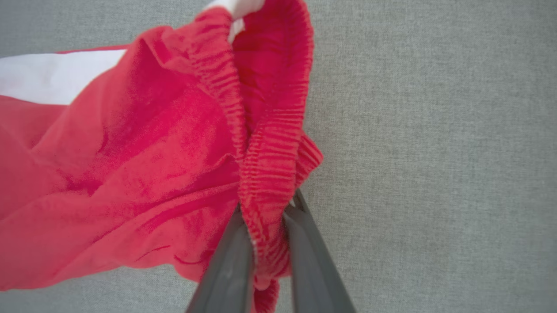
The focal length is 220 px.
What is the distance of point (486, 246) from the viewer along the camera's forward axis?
0.380ft

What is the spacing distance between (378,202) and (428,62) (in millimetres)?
90

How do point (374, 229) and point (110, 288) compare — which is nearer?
point (374, 229)

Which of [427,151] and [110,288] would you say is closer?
[427,151]

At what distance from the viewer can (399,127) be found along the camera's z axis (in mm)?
126

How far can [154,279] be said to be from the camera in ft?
0.463

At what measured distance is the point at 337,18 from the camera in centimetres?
13.6

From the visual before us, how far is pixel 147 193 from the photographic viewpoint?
0.398 ft

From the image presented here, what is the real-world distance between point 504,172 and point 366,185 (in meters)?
0.078

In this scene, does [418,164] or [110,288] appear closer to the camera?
[418,164]

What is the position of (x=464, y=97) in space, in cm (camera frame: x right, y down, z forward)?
(11.0, -3.5, 12.4)

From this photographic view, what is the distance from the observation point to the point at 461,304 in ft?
0.379

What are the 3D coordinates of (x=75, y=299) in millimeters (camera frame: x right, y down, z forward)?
(-150, 106, 152)

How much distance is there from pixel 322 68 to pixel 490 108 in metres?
0.102

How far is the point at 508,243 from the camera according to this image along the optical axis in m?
0.114

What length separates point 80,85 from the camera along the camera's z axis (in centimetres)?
14.1

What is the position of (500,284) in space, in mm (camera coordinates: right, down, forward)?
(123, 71, 113)

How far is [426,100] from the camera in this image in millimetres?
126

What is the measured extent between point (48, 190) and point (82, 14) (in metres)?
0.131

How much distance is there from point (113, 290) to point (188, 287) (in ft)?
0.189

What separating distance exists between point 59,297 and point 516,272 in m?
0.305
